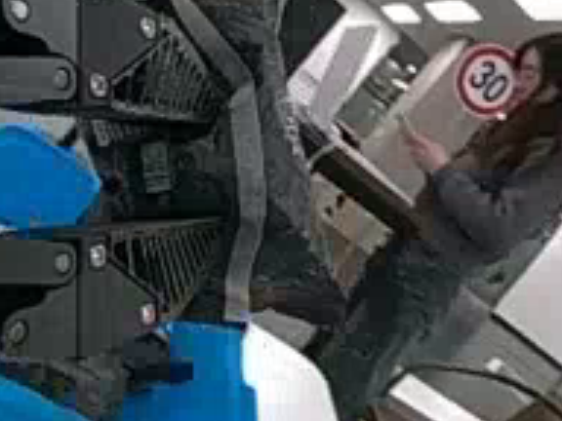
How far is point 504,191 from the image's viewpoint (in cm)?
143.6

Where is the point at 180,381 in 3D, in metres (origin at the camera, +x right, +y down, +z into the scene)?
(-0.067, 0.121, 0.485)

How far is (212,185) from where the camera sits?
16.3 cm

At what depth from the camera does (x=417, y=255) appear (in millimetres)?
1412

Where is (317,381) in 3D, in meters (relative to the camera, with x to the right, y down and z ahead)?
(0.046, 0.198, 0.759)

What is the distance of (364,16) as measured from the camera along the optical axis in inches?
295.07

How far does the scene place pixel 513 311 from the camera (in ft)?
25.34

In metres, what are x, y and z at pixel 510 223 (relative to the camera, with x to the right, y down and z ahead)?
(0.524, 0.033, 1.393)

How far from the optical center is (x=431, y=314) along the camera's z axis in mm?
1477

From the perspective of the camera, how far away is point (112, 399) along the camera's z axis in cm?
45.7

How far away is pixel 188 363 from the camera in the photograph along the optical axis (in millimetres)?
489

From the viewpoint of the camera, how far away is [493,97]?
373.2 cm
